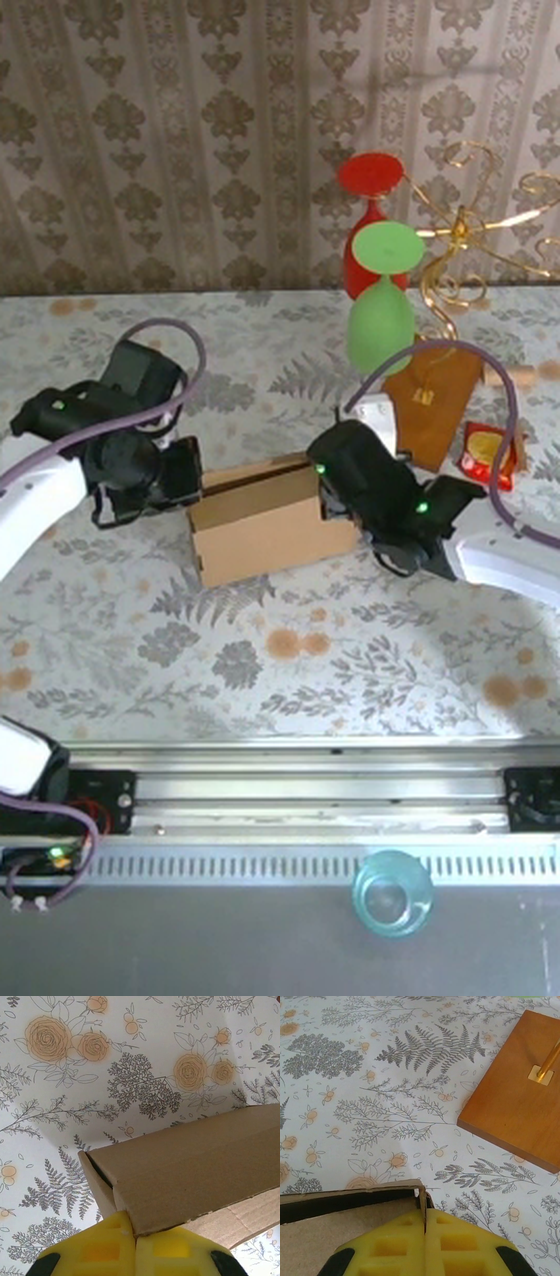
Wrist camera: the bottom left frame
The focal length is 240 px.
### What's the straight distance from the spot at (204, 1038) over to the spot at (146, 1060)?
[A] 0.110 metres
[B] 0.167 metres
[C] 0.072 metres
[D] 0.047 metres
C

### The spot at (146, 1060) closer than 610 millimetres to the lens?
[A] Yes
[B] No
A

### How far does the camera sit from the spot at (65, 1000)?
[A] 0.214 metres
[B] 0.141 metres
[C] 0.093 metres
A

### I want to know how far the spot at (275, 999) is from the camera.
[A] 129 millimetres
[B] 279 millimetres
B

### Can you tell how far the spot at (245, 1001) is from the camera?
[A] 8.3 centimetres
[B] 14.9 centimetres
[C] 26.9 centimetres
C

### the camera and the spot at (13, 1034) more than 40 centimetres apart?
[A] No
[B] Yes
A

